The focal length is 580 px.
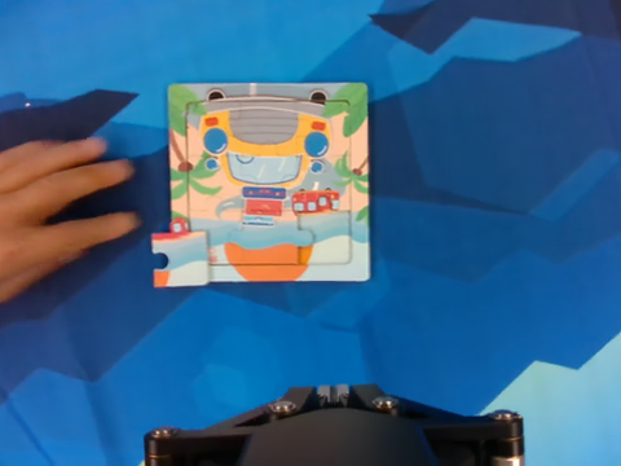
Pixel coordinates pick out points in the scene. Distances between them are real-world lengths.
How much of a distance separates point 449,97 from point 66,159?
27.7 centimetres

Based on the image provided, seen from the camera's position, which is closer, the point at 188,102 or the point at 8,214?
the point at 8,214

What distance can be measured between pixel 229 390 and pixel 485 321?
0.20m

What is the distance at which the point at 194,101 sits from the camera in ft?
1.46

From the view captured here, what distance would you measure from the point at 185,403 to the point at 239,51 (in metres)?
0.27

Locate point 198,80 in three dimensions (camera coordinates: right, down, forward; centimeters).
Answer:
(-8.4, -11.4, 44.6)

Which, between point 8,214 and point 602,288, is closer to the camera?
point 8,214

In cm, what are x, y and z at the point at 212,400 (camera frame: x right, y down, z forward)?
(-7.5, 12.8, 45.0)

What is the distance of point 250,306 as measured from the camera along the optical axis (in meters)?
0.45

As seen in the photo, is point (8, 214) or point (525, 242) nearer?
point (8, 214)

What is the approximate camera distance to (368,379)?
44.2cm

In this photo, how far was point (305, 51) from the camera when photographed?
43.9 centimetres

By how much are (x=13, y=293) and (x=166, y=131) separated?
0.15m

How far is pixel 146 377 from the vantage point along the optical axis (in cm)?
45.4

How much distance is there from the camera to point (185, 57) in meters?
0.45

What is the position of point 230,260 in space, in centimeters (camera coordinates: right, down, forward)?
(-6.0, 2.1, 44.5)

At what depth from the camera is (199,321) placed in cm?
45.1

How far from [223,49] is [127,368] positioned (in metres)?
0.25

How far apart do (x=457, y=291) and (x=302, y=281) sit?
4.65 inches

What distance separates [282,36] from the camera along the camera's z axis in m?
0.44

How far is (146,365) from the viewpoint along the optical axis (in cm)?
45.4
